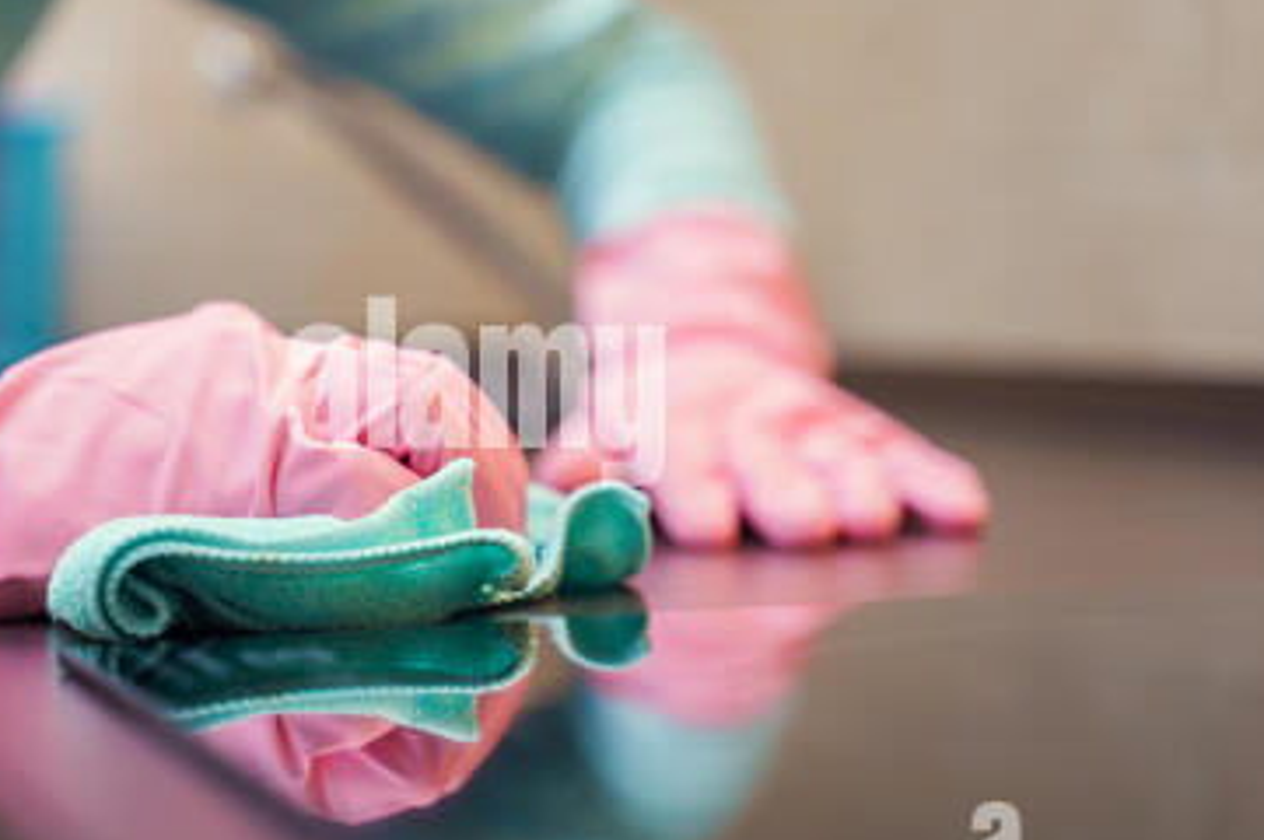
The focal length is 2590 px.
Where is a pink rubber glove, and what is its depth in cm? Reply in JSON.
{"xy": [744, 400], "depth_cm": 108.8}
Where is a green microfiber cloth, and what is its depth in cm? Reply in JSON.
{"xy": [351, 603], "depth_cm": 78.7}
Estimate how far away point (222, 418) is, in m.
0.799
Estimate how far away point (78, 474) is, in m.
0.796
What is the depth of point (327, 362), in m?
0.805
